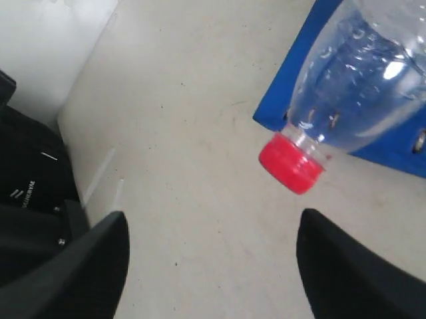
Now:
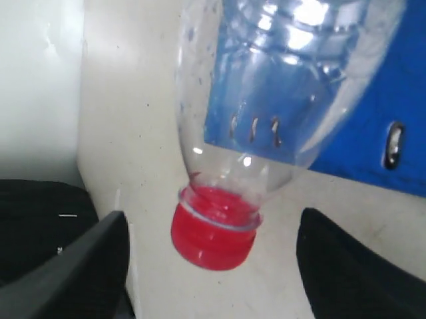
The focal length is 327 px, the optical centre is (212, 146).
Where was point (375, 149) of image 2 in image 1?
[407, 142]
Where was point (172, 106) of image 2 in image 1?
[212, 90]
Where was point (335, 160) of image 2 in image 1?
[375, 145]
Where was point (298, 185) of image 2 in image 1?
[324, 166]
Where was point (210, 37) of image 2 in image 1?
[274, 48]
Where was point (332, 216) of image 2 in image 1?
[347, 190]
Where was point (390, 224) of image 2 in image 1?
[391, 198]
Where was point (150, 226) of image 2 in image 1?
[147, 184]
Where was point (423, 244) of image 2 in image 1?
[411, 211]
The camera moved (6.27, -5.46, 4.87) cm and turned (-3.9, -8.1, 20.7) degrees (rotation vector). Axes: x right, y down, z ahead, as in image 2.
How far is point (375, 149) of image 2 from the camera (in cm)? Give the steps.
Same point in image 1: (407, 142)
Lens distortion: small
With the camera's turn undone = (407, 142) rotated by (3.9, 8.1, -20.7) degrees = (457, 33)
Parallax in y = 33 - 149 = -116 px
Pixels from centre = 33 - 146 = -113 px
Depth = (focal length · move down - pixels from centre · move ahead) / parallax = (327 · (-5.46) - (-113) · 4.87) / (-116) = (-1785.42 - (-550.31)) / (-116) = -1235.11 / (-116) = 10.6 cm
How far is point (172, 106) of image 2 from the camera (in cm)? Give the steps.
Same point in image 1: (212, 90)
Lens distortion: small
With the camera's turn undone = (212, 90) rotated by (3.9, 8.1, -20.7) degrees = (234, 62)
Parallax in x = 234 - 172 = 62 px
Pixels from centre = 234 - 212 = 22 px
Depth = (focal length · move right - pixels from centre · move ahead) / parallax = (327 · 6.27 - 22 · 4.87) / 62 = (2050.29 - 107.14) / 62 = 1943.15 / 62 = 31.3 cm
